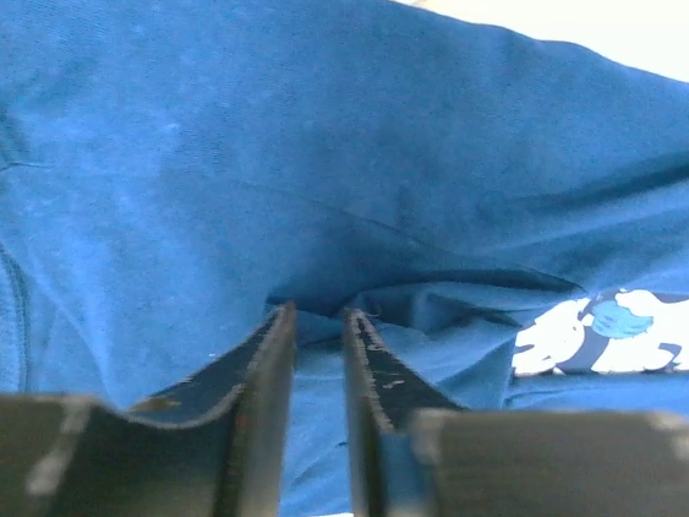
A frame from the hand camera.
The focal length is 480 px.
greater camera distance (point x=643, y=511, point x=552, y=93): Point x=552, y=93.
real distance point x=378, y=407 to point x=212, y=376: 3 cm.
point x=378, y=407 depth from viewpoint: 7 cm.
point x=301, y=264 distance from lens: 17 cm.
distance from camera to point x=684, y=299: 21 cm.
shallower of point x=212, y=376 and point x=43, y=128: Point x=212, y=376.
